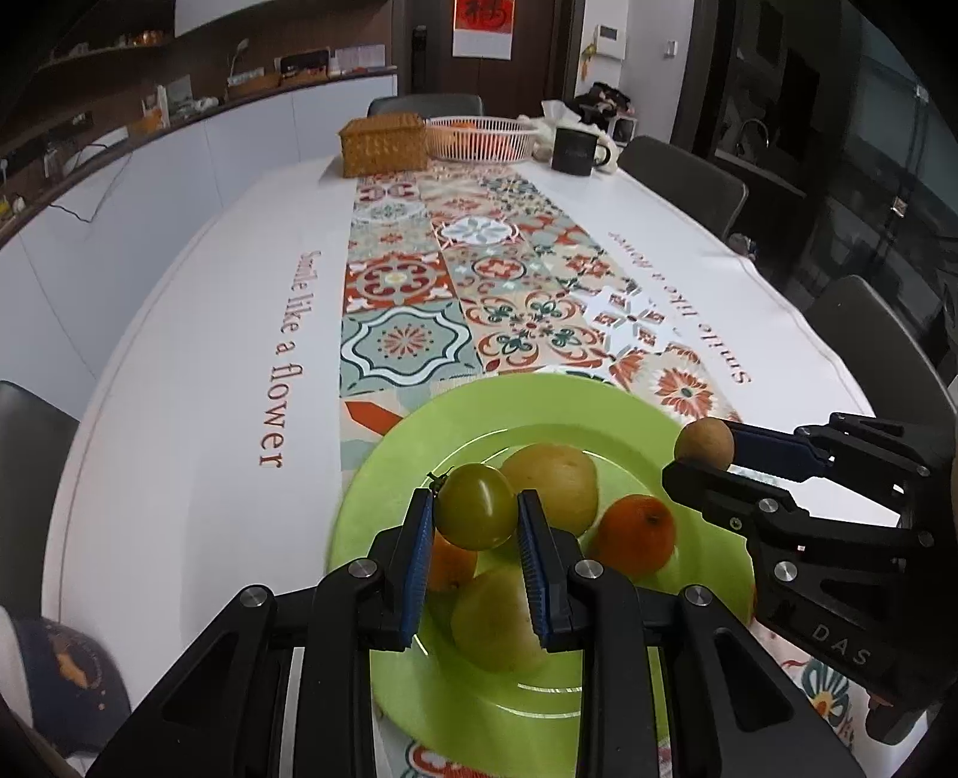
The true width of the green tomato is 2.5 centimetres.
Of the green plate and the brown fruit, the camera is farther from the green plate.
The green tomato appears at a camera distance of 10.4 centimetres.
